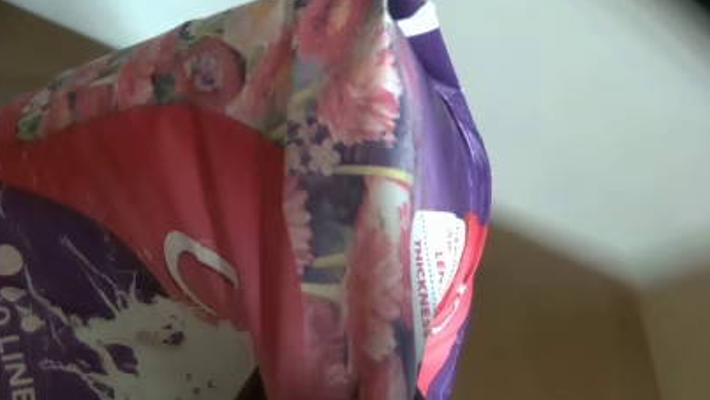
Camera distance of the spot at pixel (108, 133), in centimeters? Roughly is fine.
About 9 cm.

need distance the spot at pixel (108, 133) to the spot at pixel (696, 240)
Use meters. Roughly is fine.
Around 1.11 m, point to point.

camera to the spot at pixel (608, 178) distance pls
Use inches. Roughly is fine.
36 in or so.

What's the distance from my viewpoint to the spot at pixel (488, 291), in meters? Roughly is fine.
I'd say 0.82 m.

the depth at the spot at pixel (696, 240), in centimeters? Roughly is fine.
101 cm, roughly.

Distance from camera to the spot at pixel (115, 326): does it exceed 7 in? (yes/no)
no

